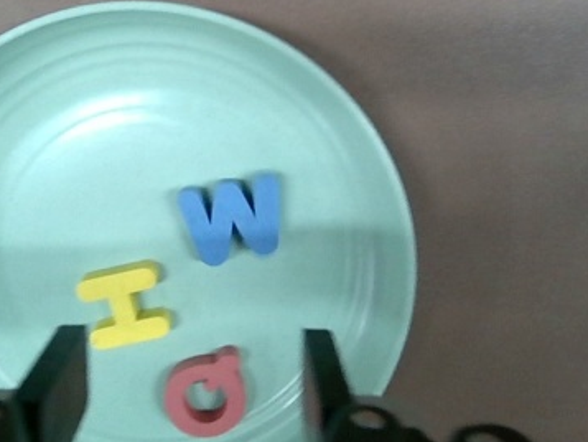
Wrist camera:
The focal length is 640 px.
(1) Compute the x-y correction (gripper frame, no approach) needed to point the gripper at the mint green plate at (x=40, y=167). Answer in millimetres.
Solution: Shift 65 millimetres to the left and 43 millimetres up.
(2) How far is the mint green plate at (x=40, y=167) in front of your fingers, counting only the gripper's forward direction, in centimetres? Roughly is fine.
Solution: 9 centimetres in the pointing direction.
